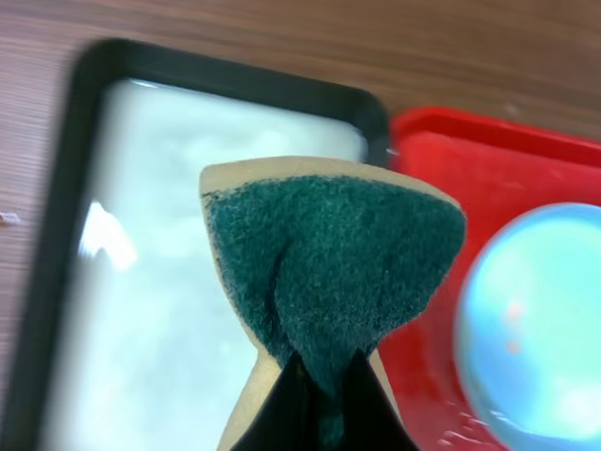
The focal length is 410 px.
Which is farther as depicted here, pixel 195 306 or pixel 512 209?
pixel 512 209

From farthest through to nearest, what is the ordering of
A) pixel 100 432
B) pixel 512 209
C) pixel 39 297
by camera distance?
pixel 512 209
pixel 100 432
pixel 39 297

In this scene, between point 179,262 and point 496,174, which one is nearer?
point 179,262

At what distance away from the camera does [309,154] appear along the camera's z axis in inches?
10.92

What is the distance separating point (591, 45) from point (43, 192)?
40.5 centimetres

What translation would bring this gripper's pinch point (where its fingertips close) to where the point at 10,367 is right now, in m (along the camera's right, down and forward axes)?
(-0.153, 0.039, 0.121)

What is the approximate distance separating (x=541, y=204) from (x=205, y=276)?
0.819 feet

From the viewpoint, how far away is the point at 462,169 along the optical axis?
0.290 meters

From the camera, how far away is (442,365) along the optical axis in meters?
0.281

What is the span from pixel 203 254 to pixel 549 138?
0.260 metres

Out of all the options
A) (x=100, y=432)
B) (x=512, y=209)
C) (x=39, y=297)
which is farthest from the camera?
(x=512, y=209)

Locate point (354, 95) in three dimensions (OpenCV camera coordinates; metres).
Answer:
(0.034, -0.080, 0.249)

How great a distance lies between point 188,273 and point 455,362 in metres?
0.194

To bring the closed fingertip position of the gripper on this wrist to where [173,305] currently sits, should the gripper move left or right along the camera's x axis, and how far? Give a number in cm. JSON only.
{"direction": "left", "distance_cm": 8.6}

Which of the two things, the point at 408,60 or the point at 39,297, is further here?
the point at 408,60

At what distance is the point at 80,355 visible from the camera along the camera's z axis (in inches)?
10.05

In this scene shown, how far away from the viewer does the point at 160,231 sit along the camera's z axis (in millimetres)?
265

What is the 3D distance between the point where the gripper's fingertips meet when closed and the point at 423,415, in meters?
0.222

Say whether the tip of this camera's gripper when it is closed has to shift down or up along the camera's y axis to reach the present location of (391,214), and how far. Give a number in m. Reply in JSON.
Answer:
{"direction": "up", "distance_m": 0.036}

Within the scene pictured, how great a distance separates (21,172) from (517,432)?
0.376 meters

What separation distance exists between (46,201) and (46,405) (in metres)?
0.123

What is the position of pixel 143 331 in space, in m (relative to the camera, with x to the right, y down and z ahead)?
(-0.098, 0.066, 0.260)

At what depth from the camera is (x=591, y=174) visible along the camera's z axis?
0.301 meters

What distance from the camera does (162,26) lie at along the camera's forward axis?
27.7cm

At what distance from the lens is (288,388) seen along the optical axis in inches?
2.88

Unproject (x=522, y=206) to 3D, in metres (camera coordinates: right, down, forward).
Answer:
(0.167, -0.015, 0.293)

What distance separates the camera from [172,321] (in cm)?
26.3
